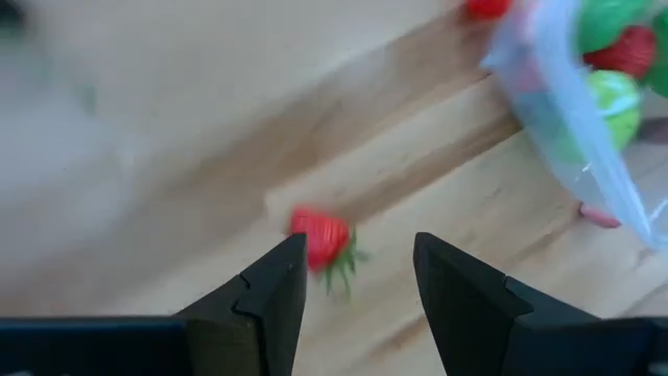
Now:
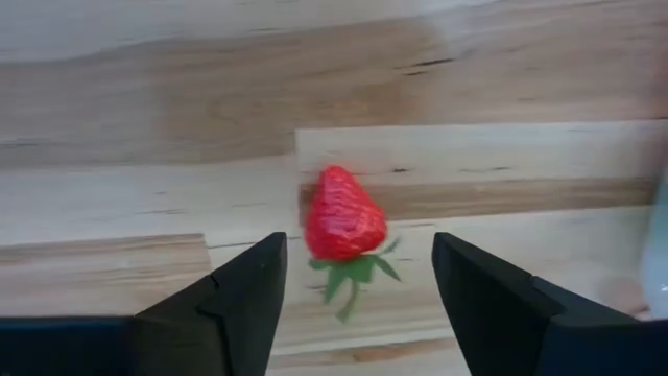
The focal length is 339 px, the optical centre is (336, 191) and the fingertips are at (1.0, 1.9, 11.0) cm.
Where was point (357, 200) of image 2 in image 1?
[318, 222]
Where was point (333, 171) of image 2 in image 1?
[299, 213]
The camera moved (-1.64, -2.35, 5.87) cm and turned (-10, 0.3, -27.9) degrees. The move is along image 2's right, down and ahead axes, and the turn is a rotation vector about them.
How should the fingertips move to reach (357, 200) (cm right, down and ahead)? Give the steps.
Match in image 1: (318, 222)
Lens distortion: small
Corrected for the turn = (318, 222) rotated by (10, -0.3, 27.9) degrees = (318, 153)
Shift in y = 153 − 200 = -47 px
Pixels from centre = 153 − 191 = -38 px
Depth = (focal length × move down − pixels from centre × move ahead) ÷ shift = (339 × (-2.35) − (-38) × 5.87) ÷ (-47) = (-796.65 − (-223.06)) ÷ (-47) = -573.59 ÷ (-47) = 12.2 cm
Right of the camera = (x − centre x) × depth ÷ focal length = (357 − 336) × 12.2 ÷ 339 = 0.8 cm
Down from the camera = (y − centre y) × depth ÷ focal length = (200 − 191) × 12.2 ÷ 339 = 0.3 cm
From the fingertips = (right, down, depth) − fingertips = (0.8, 0.3, 12.2) − (1.0, 1.9, 11.0) = (-0.2, -1.6, 1.2) cm
If I closed now, would that point be between the fingertips? no
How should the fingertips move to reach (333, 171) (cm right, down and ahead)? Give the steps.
Match in image 1: (299, 213)
Lens distortion: small
Corrected for the turn = (299, 213) rotated by (10, -0.3, 27.9) degrees = (305, 135)
Shift in y = 135 − 171 = -36 px
Pixels from centre = 135 − 191 = -56 px
Depth = (focal length × move down − pixels from centre × move ahead) ÷ shift = (339 × (-2.35) − (-56) × 5.87) ÷ (-36) = (-796.65 − (-328.72)) ÷ (-36) = -467.93 ÷ (-36) = 13.0 cm
Right of the camera = (x − centre x) × depth ÷ focal length = (333 − 336) × 13.0 ÷ 339 = -0.1 cm
Down from the camera = (y − centre y) × depth ÷ focal length = (171 − 191) × 13.0 ÷ 339 = -0.8 cm
From the fingertips = (right, down, depth) − fingertips = (-0.1, -0.8, 13.0) − (1.0, 1.9, 11.0) = (-1.1, -2.7, 2.0) cm
If I closed now, would that point be between the fingertips? no
